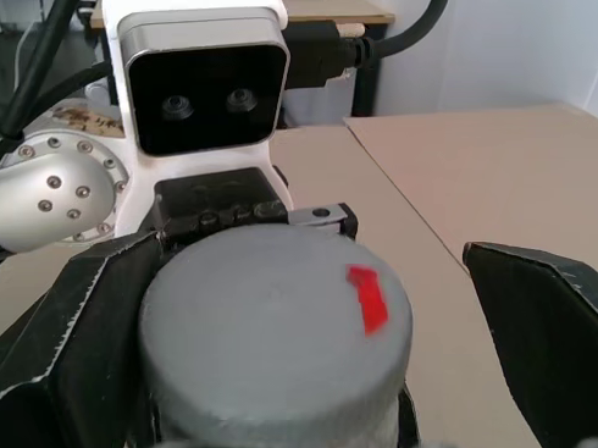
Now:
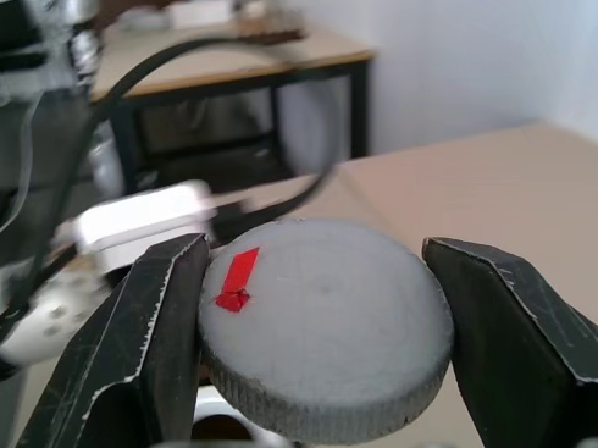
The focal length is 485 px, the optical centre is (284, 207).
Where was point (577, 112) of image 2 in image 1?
out of view
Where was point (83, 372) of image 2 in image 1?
on the gripper
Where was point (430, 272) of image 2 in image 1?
on the gripper
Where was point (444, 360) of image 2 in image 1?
on the gripper
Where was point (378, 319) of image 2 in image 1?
moved
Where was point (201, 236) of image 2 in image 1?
on the gripper
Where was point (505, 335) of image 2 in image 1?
on the gripper
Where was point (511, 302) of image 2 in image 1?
on the gripper
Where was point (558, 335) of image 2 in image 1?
on the gripper
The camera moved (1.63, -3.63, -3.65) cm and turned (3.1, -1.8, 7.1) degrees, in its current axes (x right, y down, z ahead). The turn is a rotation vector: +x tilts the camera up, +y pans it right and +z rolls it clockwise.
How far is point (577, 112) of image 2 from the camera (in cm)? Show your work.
Same point in image 1: out of view, so can't triangulate
Depth by eye ≈ 76.9 cm
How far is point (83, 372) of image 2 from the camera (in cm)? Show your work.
Same point in image 1: it moves with the camera, so can't triangulate
Depth by eye ≈ 6.1 cm
